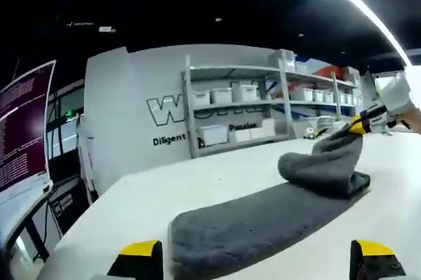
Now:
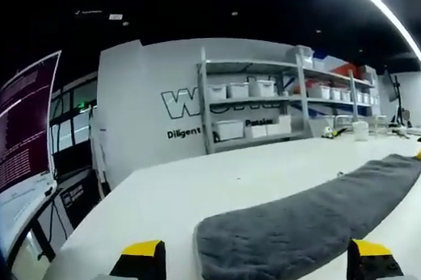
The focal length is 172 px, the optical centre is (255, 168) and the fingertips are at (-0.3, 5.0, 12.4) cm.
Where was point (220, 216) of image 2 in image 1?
[193, 211]
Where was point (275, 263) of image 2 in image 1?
[239, 247]
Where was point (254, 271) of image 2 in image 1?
[219, 255]
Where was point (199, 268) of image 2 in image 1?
[171, 254]
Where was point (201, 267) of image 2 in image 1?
[173, 254]
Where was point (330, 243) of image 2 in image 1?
[292, 229]
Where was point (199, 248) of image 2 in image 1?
[173, 239]
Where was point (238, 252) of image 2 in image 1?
[207, 240]
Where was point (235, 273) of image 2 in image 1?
[202, 256]
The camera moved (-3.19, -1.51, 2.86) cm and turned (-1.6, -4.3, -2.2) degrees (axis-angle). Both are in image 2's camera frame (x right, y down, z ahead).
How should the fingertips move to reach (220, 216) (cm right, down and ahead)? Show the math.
Match in image 1: (193, 211)
Lens distortion: too large to triangulate
Depth ≈ 28.2 cm
Right of the camera ≈ -5.9 cm
Down from the camera ≈ 8.2 cm
From the fingertips = (right, down, depth) - fingertips = (-5.9, 8.2, 28.2) - (-0.3, 5.0, 12.4) = (-5.6, 3.2, 15.8) cm
Between the fingers? no
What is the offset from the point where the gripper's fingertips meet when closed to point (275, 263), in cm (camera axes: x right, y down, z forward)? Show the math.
Match in image 1: (239, 247)
Lens distortion: too large to triangulate
Depth ≈ 16.7 cm
Right of the camera ≈ 2.2 cm
Down from the camera ≈ 10.5 cm
From the fingertips = (right, down, depth) - fingertips = (2.2, 10.5, 16.7) - (-0.3, 5.0, 12.4) = (2.5, 5.5, 4.3) cm
Between the fingers? no
